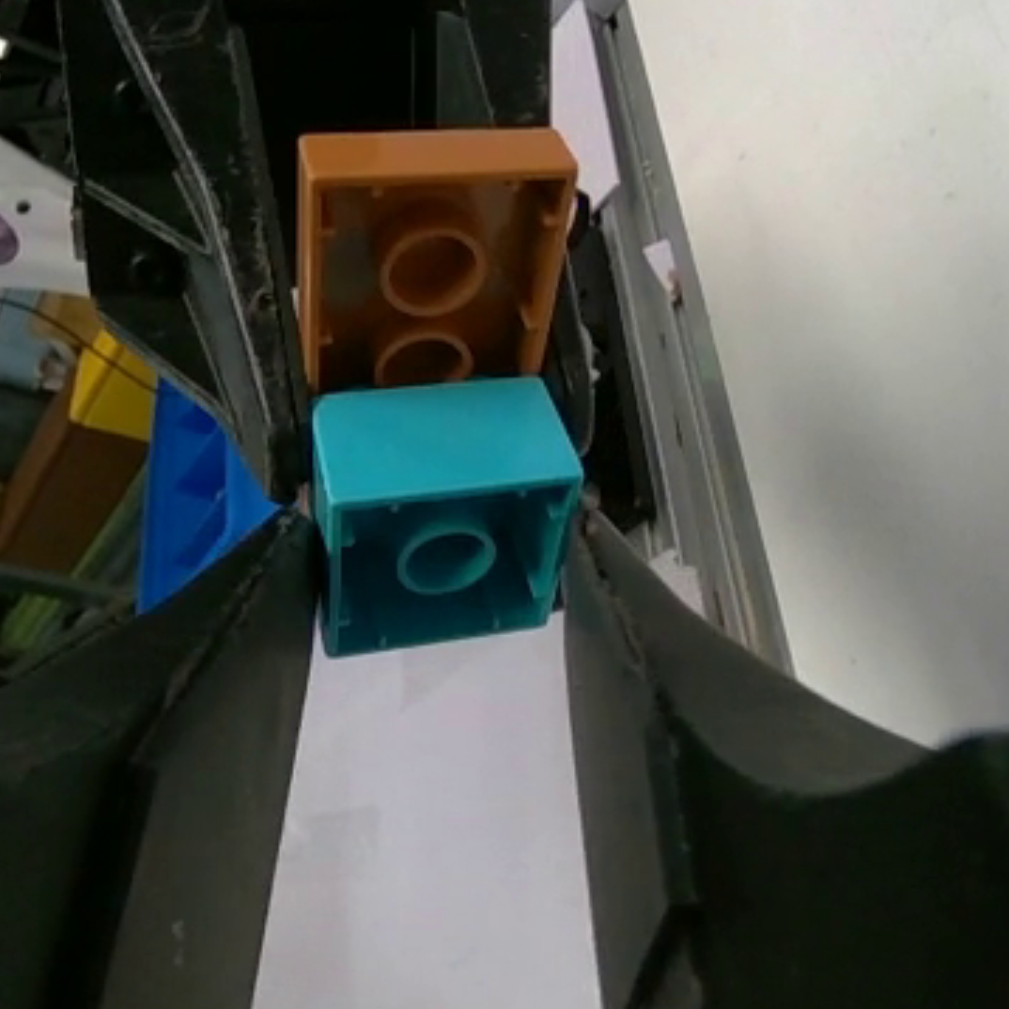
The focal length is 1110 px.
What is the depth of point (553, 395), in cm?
15.0
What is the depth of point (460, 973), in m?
0.563
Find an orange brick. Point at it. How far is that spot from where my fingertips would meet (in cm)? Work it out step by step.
Where the fingertips would meet: at (441, 528), depth ≈ 14.9 cm
Orange brick: at (435, 232), depth ≈ 13.2 cm
Ahead = object depth − fingertip depth = 13.2 − 14.9 = -1.7 cm
Right of the fingertips ≈ 0.0 cm
Down from the fingertips ≈ -3.7 cm
Distance = √(ahead² + right² + down²) = √((-1.7)² + 0.0² + (-3.7)²) = 4.1 cm
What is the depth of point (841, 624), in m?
0.423
